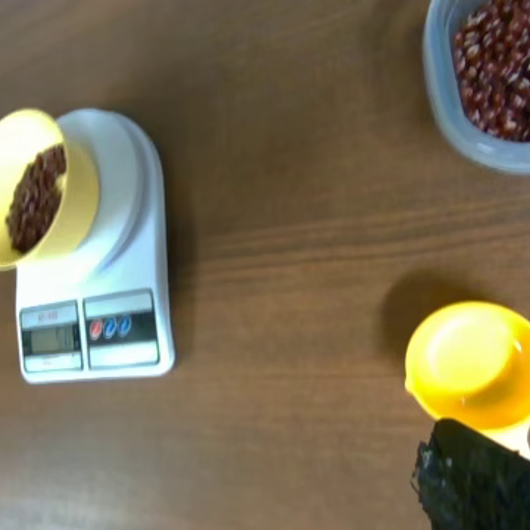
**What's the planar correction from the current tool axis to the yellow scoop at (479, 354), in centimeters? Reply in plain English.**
You'd move 14cm right and 8cm down.

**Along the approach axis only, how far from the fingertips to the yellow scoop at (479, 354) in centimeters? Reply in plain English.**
About 14cm.

